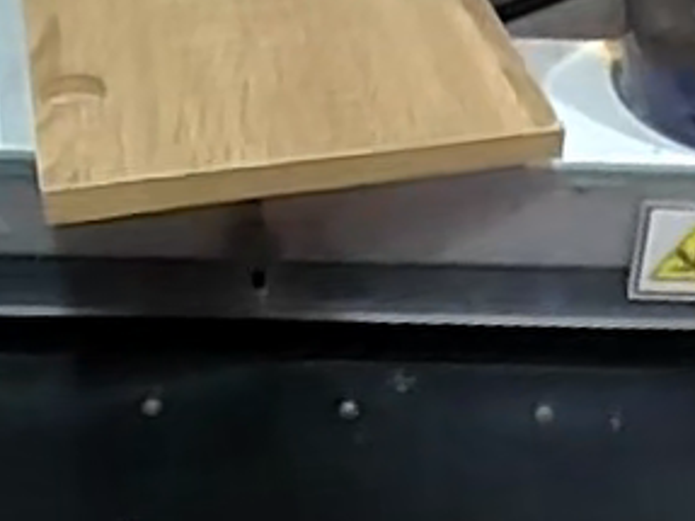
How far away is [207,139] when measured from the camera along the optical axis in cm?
56.0

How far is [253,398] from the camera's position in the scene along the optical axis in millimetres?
643

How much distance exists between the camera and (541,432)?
63.5 centimetres

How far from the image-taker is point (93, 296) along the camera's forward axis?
0.639m

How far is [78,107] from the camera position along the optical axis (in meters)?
0.575

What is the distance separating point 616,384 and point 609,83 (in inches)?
5.18

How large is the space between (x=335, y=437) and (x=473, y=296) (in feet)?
0.272

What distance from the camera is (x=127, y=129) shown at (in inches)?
22.15

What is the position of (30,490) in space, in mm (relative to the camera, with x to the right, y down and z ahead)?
(-129, 93, 618)

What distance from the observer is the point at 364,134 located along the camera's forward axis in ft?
1.859

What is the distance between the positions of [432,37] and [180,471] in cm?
20.4

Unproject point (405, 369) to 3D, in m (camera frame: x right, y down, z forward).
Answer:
(0.025, 0.047, 0.670)

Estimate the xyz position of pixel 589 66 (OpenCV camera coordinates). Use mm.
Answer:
(107, -86, 661)

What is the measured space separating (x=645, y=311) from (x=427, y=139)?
0.445 feet

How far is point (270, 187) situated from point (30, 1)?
0.521ft

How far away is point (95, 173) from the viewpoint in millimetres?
543

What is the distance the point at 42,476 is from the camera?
0.623m
